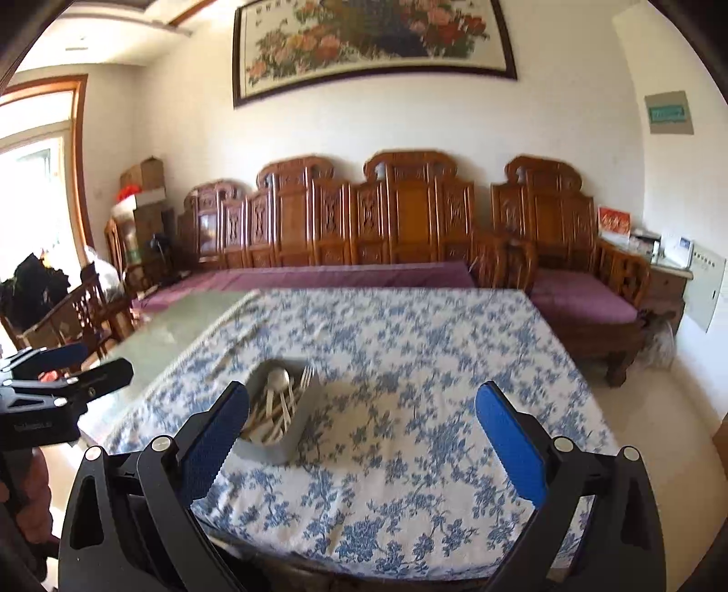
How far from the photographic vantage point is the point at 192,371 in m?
0.59

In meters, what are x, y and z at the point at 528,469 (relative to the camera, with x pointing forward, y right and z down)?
(0.067, 0.053, 0.052)

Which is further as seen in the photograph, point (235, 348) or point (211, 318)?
point (211, 318)

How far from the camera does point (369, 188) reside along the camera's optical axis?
147.4 cm

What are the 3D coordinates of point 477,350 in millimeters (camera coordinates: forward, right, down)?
(592, 260, 97)

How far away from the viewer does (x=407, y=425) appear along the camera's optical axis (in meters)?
0.43

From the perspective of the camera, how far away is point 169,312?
0.92 meters

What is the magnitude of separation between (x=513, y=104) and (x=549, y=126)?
257mm

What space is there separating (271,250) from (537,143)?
1.76m

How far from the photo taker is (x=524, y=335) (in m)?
0.62

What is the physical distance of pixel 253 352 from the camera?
0.65 metres

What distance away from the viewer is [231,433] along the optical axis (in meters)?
0.09

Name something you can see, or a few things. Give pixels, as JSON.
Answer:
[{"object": "framed flower painting", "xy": [372, 40]}]

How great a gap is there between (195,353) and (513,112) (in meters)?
1.88

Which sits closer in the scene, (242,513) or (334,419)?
(242,513)

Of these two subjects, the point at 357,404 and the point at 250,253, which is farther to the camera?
the point at 250,253

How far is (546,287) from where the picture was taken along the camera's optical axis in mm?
1053

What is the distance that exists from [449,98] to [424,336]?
1405 millimetres
